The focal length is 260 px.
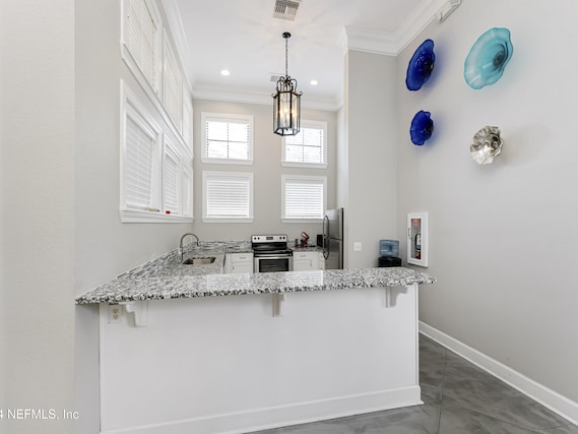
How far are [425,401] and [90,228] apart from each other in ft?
7.86

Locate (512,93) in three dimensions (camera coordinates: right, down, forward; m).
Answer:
(1.80, -1.00, 2.06)

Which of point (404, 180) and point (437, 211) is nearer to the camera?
point (437, 211)

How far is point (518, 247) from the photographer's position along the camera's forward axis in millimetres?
2029

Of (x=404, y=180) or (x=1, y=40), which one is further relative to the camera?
(x=404, y=180)

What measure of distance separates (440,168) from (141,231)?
118 inches

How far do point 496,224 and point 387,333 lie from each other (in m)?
1.39

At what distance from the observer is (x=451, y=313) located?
265 centimetres

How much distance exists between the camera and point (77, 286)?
4.03 feet

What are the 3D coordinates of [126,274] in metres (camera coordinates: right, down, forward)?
(-1.12, 0.40, 1.79)

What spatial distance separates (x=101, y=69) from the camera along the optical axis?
4.71 feet

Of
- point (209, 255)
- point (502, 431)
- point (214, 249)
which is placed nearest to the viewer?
point (502, 431)

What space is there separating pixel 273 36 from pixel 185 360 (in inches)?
148

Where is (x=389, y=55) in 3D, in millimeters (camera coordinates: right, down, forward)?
(1358, -2179, 3471)

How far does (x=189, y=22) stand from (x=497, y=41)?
3.28 m

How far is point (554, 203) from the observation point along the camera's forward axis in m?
1.80

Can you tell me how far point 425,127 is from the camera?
2875 millimetres

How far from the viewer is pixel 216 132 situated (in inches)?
197

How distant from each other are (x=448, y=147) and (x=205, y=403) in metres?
3.06

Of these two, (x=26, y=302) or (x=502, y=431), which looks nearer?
(x=26, y=302)

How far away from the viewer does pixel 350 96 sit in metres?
3.31

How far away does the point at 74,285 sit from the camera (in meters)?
1.21

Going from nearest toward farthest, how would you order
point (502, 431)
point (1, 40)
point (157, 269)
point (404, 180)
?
point (1, 40) → point (502, 431) → point (157, 269) → point (404, 180)
